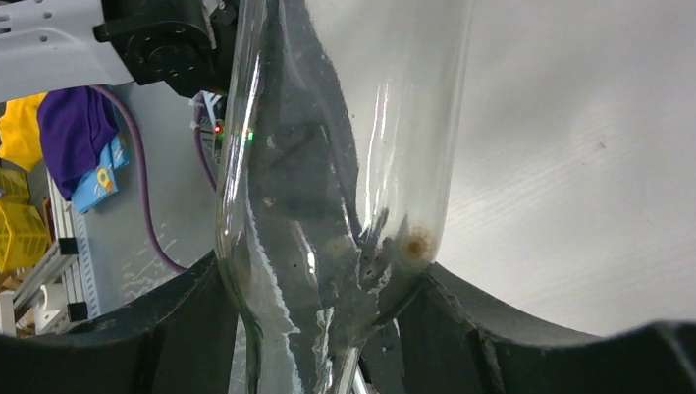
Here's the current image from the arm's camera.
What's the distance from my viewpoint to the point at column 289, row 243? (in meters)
0.107 m.
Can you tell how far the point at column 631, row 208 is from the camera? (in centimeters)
That's 23.8 cm.
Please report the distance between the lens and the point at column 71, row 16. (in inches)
Close to 11.2 in.
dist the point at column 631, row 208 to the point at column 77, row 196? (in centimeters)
Straight line: 65.5 cm.
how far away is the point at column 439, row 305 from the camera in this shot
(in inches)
Estimated at 3.6 in.
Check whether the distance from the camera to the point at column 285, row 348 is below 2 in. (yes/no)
No.
